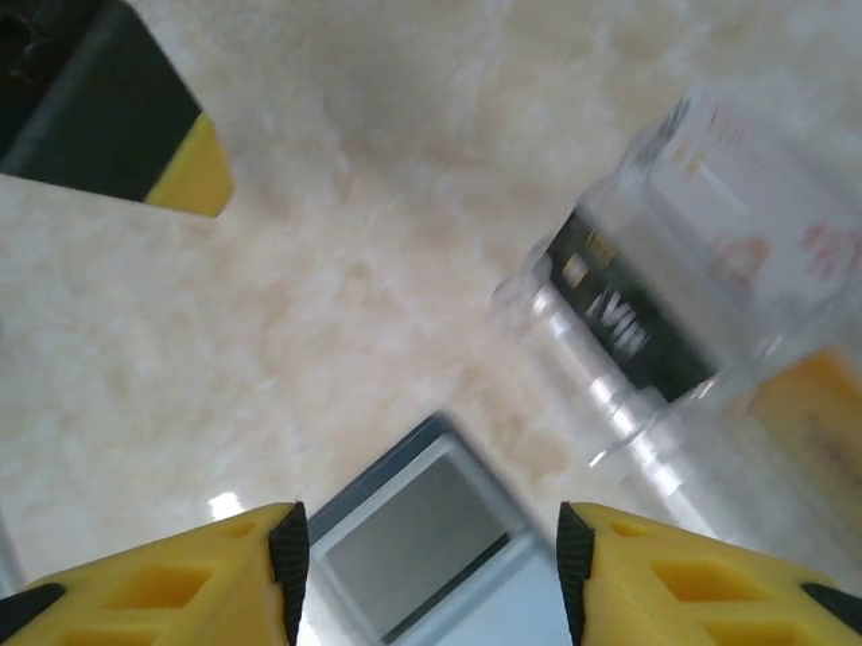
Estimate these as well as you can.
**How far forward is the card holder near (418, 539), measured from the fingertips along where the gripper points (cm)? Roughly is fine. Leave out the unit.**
13

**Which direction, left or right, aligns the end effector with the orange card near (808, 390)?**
right

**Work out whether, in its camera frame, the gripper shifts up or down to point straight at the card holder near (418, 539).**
down

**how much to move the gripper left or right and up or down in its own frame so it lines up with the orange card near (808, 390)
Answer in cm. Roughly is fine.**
right: 14; down: 3

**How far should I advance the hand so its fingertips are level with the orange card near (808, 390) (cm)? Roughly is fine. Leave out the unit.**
9

